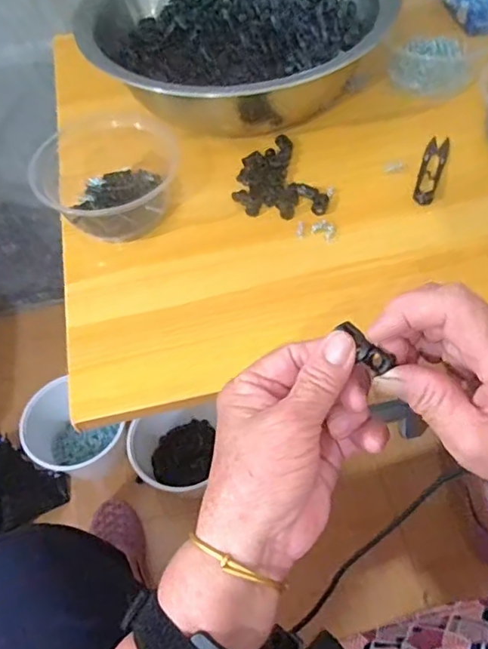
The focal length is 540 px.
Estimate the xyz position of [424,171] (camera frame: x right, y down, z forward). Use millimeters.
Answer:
(177, -149, 553)

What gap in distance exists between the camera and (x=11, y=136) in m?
0.84

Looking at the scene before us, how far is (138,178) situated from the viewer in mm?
558

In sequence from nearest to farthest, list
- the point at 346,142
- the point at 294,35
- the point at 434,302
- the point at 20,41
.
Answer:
the point at 434,302
the point at 346,142
the point at 294,35
the point at 20,41

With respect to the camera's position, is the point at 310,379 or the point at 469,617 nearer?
the point at 310,379

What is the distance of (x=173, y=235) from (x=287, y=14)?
1.130 ft

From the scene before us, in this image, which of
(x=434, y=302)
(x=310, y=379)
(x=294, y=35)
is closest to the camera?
(x=434, y=302)

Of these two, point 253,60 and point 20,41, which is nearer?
point 253,60

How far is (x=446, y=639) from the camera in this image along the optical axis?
0.956 ft

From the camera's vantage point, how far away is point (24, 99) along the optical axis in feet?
2.66

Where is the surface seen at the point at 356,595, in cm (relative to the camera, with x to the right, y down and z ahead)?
(17.4, 42.3, 82.1)

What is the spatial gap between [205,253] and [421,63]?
338 millimetres

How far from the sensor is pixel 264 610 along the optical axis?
0.24 meters

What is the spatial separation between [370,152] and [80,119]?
0.32m

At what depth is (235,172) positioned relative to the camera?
0.56 m

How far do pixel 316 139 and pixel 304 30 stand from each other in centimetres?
16.8

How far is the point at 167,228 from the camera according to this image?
20.60 inches

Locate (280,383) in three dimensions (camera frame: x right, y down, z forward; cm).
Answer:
(1.8, 3.0, 26.9)

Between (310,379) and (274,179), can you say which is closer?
(310,379)

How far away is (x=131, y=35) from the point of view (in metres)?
0.65

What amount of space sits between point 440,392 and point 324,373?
5.1 centimetres

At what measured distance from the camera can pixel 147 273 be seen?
49.4 centimetres

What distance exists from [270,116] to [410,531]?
62.4 centimetres
